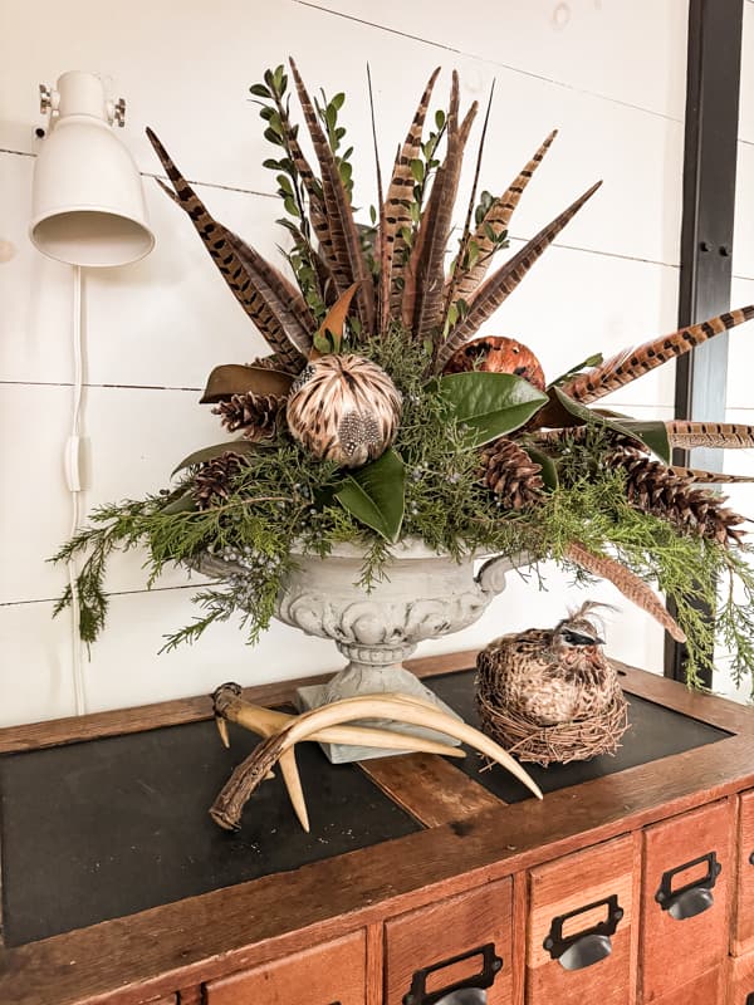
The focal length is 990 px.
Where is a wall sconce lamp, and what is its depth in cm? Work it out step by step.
Location: (87, 181)
Endpoints: (72, 70), (97, 264)
Apparent span = √((97 − 72)² + (264 − 70)²) = 196 px
Real span ≈ 21.0 cm
Distance from the camera = focal length × real span ÷ apparent span = 990 × 21.0 ÷ 196 = 106.1 cm
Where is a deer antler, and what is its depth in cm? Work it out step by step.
Location: (336, 717)
Endpoints: (233, 773), (491, 740)
Apparent span = √((491 − 233)² + (773 − 740)²) = 260 px
Real span ≈ 24.4 cm
Distance from the camera = focal length × real span ÷ apparent span = 990 × 24.4 ÷ 260 = 92.9 cm
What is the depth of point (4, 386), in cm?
116.5
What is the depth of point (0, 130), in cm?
114.2
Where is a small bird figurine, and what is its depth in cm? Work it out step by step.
Location: (551, 671)
Endpoints: (478, 680), (613, 667)
Apparent span = √((613 − 478)² + (680 − 667)²) = 136 px
Real span ≈ 14.0 cm
Distance from the camera = focal length × real span ÷ apparent span = 990 × 14.0 ÷ 136 = 101.9 cm
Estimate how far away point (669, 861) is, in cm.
97.2
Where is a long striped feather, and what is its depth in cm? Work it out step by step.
Location: (338, 217)
Endpoints: (293, 62), (368, 331)
Apparent span = √((368 − 293)² + (331 − 62)²) = 279 px
Real span ≈ 28.5 cm
Distance from the camera = focal length × real span ÷ apparent span = 990 × 28.5 ÷ 279 = 101.1 cm
